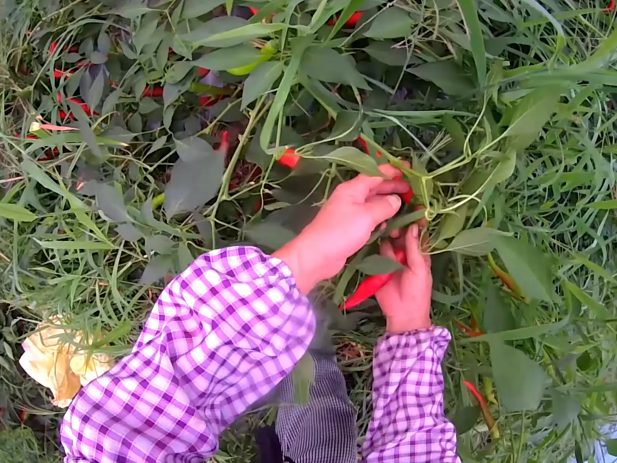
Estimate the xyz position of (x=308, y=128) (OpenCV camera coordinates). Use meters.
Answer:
(0.001, -0.152, 0.405)

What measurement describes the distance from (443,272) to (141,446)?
1.542ft

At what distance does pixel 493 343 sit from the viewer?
0.188 meters

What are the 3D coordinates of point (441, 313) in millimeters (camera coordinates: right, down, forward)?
(240, 142, 457)

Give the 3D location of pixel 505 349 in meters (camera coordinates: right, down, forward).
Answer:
(0.163, 0.092, 0.178)

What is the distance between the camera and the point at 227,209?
1.630ft

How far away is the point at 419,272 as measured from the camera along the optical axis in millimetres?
319

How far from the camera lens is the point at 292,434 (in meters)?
0.444

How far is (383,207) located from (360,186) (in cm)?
2.9

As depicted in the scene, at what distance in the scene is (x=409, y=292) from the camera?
12.62 inches

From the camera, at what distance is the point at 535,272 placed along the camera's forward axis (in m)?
0.218

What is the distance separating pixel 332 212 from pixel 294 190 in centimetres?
18.7

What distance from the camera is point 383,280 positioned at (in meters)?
0.353

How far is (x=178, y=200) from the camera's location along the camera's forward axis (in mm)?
255

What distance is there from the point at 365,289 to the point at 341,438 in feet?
1.019

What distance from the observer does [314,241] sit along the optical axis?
23.4 cm

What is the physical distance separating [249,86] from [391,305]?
0.967ft
